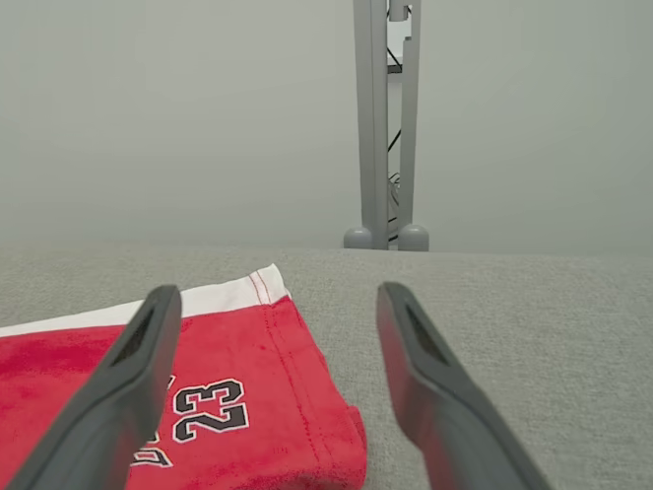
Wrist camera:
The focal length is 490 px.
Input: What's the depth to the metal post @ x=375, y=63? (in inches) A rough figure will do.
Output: 22 in, roughly.
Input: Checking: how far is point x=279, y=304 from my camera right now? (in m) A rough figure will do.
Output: It's roughly 0.27 m from the lens.
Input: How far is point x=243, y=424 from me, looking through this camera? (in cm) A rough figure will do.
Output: Looks like 19 cm.
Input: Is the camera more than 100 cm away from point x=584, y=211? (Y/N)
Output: N
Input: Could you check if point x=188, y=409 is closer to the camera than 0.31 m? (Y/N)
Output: Y
